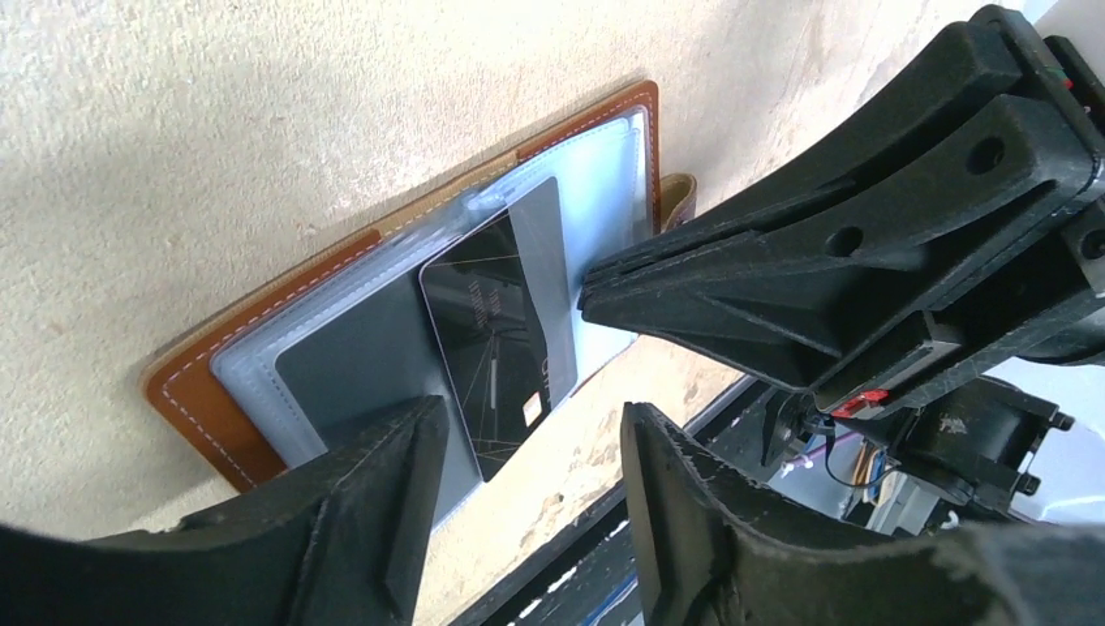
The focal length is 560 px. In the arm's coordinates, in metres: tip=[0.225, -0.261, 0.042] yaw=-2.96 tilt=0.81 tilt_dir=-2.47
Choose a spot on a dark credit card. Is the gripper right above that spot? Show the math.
Dark credit card: pixel (502, 343)
Where the gripper would land: (478, 372)
Offset right in the image ≈ 0.009 m
Offset up in the image ≈ 0.005 m
Image right, in the arm's axes = (cos(yaw), sin(yaw)) = (cos(-2.96), sin(-2.96)) = (-0.984, -0.181)
Image up, in the arm's axes = (-sin(yaw), cos(yaw)) = (0.181, -0.984)
Move = offset right × image right + offset up × image up = 0.009 × (-0.984, -0.181) + 0.005 × (0.181, -0.984) = (-0.008, -0.007) m
New position = tip + move = (0.225, -0.261) + (-0.008, -0.007) = (0.217, -0.268) m
Length of the move = √((-0.008)² + (-0.007)²) = 0.011 m
Lined up (within 0.02 m)? 0.011 < 0.02, so yes
